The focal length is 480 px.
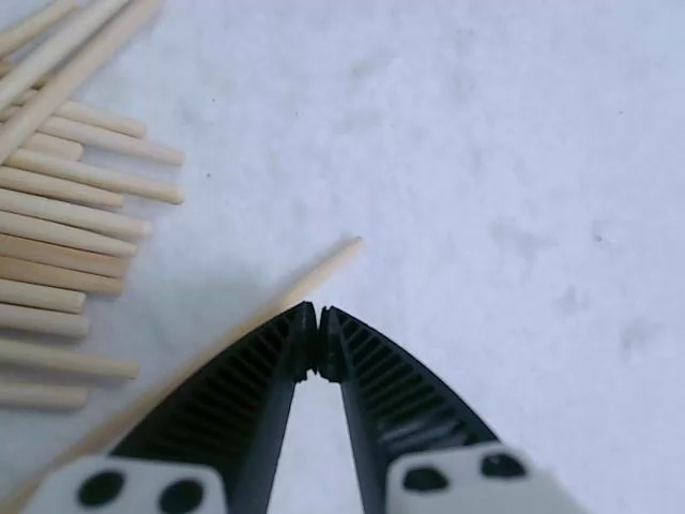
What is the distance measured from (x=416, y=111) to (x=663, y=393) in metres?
0.134

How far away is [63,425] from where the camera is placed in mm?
123

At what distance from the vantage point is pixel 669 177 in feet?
0.620

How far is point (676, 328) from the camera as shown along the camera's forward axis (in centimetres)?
18.0

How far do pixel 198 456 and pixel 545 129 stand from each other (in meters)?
0.157

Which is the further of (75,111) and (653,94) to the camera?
(653,94)

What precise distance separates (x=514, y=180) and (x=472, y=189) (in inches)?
0.67

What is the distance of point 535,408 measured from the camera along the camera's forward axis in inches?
6.34

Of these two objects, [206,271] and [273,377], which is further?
[206,271]

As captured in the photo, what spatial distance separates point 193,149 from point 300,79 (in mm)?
40

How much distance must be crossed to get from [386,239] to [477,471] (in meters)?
0.088

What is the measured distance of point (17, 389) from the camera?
0.118 metres

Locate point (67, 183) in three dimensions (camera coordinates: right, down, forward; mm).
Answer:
(-69, -17, 125)

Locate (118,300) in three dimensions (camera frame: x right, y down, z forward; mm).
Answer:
(-58, 14, 130)

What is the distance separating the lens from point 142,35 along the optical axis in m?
0.141

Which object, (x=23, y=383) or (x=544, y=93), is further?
(x=544, y=93)

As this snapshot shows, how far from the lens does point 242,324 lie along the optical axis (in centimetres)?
13.8

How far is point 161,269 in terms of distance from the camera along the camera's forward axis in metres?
0.134

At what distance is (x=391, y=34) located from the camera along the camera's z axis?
0.164m

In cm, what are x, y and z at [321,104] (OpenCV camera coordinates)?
(-0.5, -4.6, 15.4)

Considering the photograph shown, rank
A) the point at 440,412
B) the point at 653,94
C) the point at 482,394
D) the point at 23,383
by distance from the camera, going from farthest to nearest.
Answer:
1. the point at 653,94
2. the point at 482,394
3. the point at 23,383
4. the point at 440,412

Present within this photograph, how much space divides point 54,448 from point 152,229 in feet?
0.197

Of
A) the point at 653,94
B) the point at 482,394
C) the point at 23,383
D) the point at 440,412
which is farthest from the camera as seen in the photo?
the point at 653,94
